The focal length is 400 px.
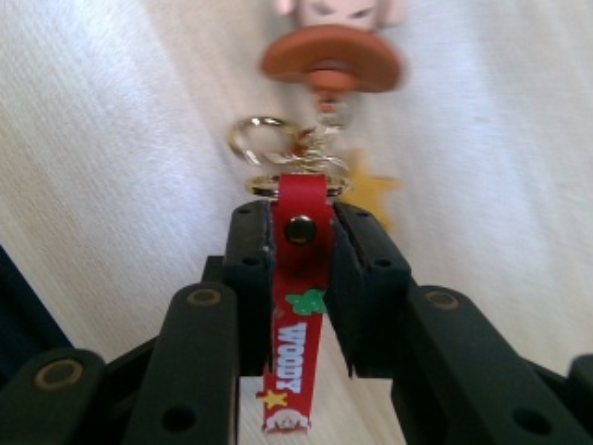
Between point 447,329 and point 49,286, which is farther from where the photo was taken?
point 49,286

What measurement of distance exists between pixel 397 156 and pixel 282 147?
4.0 cm

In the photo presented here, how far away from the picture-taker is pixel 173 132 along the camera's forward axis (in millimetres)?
135

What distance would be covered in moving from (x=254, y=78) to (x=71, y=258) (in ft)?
0.31

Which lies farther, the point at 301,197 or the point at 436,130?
the point at 436,130

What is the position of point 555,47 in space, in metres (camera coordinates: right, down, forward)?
(0.082, -0.056, 0.134)

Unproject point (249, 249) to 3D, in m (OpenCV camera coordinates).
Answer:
(-0.010, 0.006, 0.084)

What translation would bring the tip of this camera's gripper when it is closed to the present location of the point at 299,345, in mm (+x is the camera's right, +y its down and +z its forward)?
(1, 28, 7)

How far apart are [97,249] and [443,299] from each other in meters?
0.12

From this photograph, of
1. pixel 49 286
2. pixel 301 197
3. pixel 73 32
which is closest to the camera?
pixel 301 197

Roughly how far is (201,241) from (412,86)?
0.09 meters

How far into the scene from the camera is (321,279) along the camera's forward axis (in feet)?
0.34

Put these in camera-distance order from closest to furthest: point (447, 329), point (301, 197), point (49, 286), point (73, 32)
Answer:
point (447, 329) → point (301, 197) → point (73, 32) → point (49, 286)

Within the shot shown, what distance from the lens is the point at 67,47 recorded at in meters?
0.12

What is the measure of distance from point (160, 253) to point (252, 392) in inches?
2.77

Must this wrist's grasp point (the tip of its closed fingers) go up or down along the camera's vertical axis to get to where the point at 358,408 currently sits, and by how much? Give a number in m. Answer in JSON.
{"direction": "down", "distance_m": 0.071}

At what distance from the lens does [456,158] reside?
14.3 cm

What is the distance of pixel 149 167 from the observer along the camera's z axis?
138 mm

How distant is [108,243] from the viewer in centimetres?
14.5

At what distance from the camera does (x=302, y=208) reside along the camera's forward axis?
9.8cm

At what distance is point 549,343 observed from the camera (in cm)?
16.6

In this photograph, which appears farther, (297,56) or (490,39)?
(490,39)

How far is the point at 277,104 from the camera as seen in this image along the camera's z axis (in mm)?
134

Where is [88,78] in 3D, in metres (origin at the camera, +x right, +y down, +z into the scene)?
(-0.070, -0.048, 0.129)

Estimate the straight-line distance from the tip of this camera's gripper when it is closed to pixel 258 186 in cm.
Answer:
3.6

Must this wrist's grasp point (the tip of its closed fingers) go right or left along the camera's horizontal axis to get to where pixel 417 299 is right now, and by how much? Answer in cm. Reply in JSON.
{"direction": "right", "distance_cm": 2.2}

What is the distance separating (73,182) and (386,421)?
0.524 ft
